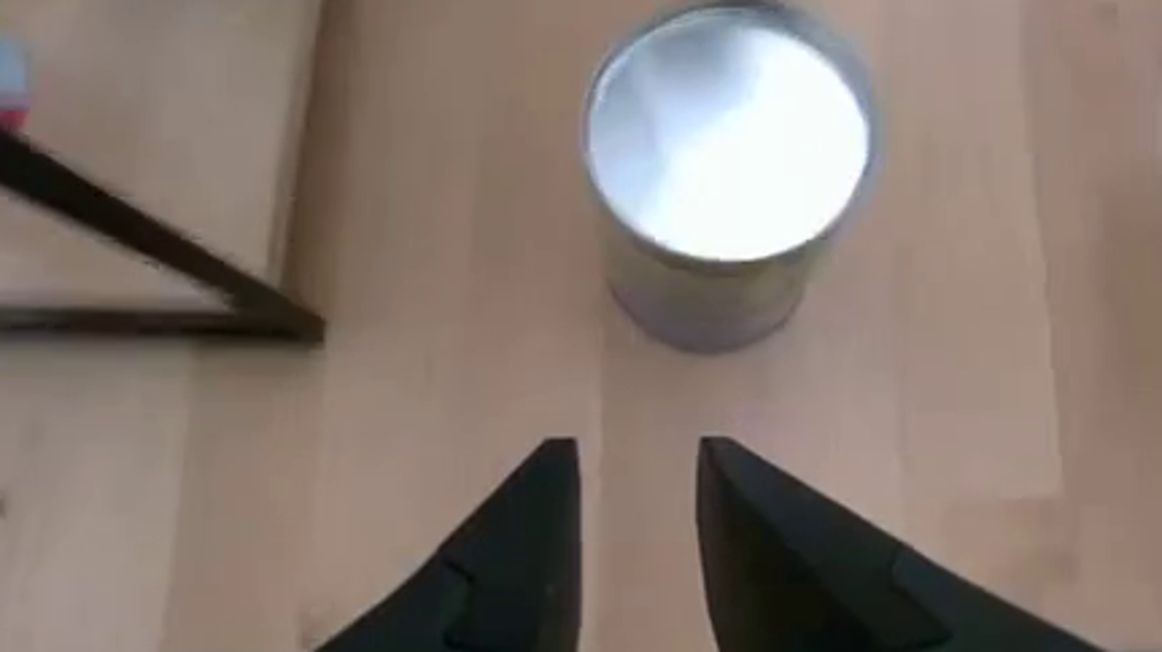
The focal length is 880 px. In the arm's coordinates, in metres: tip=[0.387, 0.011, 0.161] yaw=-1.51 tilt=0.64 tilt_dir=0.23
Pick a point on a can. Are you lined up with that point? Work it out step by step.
Can: pixel (726, 119)
Going straight down, the gripper lands at: (669, 543)
Gap right in the picture ≈ 0.016 m
Gap up in the picture ≈ 0.088 m
Picture right, in the arm's axes = (cos(yaw), sin(yaw)) = (cos(-1.51), sin(-1.51)) = (0.061, -0.998)
Picture up, in the arm's axes = (-sin(yaw), cos(yaw)) = (0.998, 0.061)
Move = gap right × picture right + gap up × picture up = 0.016 × (0.061, -0.998) + 0.088 × (0.998, 0.061) = (0.089, -0.011) m
Target = tip + move = (0.387, 0.011) + (0.089, -0.011) = (0.476, 0.000) m
Length of the move = √(0.089² + (-0.011)²) = 0.090 m
Lined up (within 0.02 m)? 0.090 ≥ 0.02, so no
